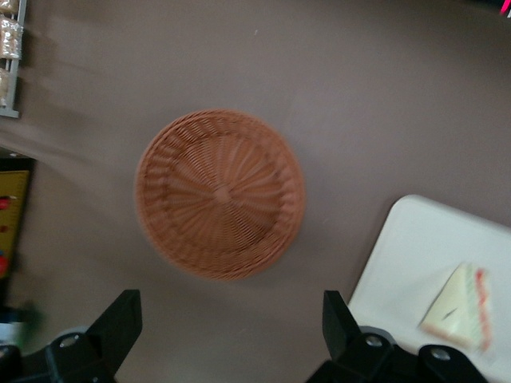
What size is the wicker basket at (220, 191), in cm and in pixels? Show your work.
Physical size: about 29.2 cm
Edges: (144, 155), (297, 232)
Size in pixels = sqrt((297 - 144)^2 + (232 - 155)^2) = 171 px
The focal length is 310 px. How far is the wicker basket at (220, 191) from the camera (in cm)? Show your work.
Depth = focal length * physical size / size in pixels = 310 * 29.2 / 171 = 52.9 cm
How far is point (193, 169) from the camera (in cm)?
57.0
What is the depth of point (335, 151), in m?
0.549
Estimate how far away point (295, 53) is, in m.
0.536
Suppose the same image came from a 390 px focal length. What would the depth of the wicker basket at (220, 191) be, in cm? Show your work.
Depth = focal length * physical size / size in pixels = 390 * 29.2 / 171 = 66.6 cm
